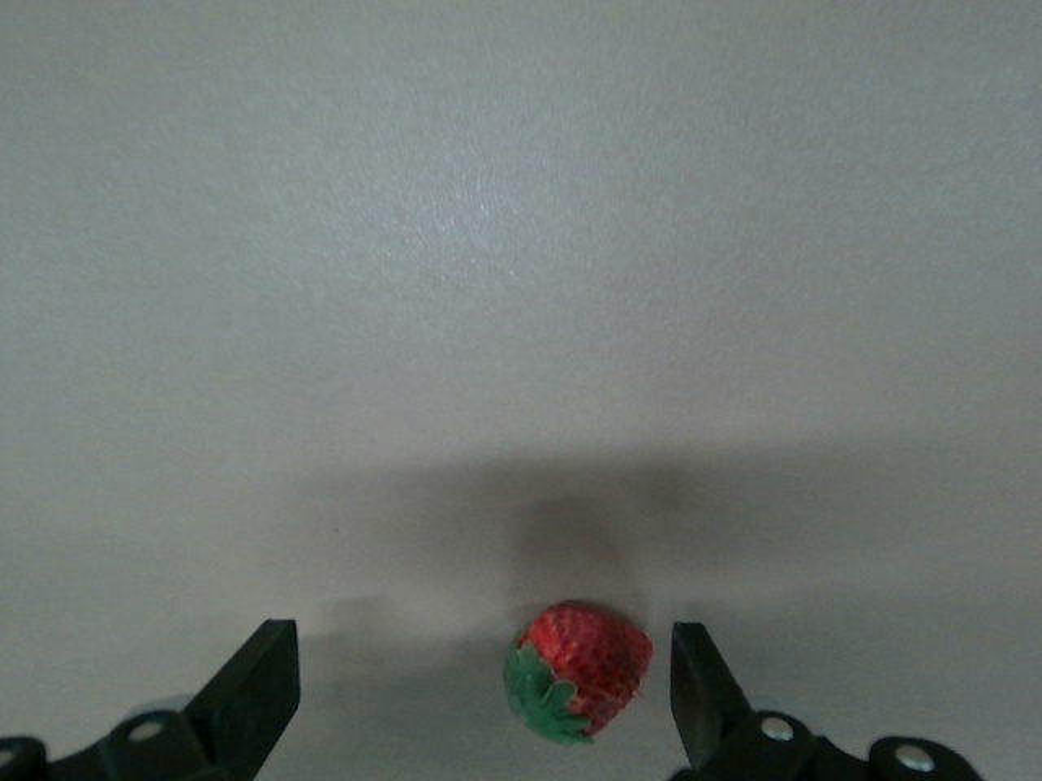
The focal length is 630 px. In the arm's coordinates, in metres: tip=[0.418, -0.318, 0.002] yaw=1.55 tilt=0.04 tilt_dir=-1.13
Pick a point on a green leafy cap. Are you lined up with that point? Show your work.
Green leafy cap: at (536, 690)
Where the gripper would land: (489, 621)
Error right in the image ≈ 0.013 m
Error up in the image ≈ -0.008 m
Image right, in the arm's axes = (cos(yaw), sin(yaw)) = (cos(1.55), sin(1.55)) = (0.021, 1.000)
Image up, in the arm's axes = (-sin(yaw), cos(yaw)) = (-1.000, 0.021)
Move = error right × image right + error up × image up = 0.013 × (0.021, 1.000) + (-0.008) × (-1.000, 0.021) = (0.008, 0.013) m
Goal = tip + move = (0.418, -0.318) + (0.008, 0.013) = (0.426, -0.305) m
Distance to move = √(0.008² + 0.013²) = 0.015 m
Lined up (within 0.02 m)? 0.015 < 0.02, so yes
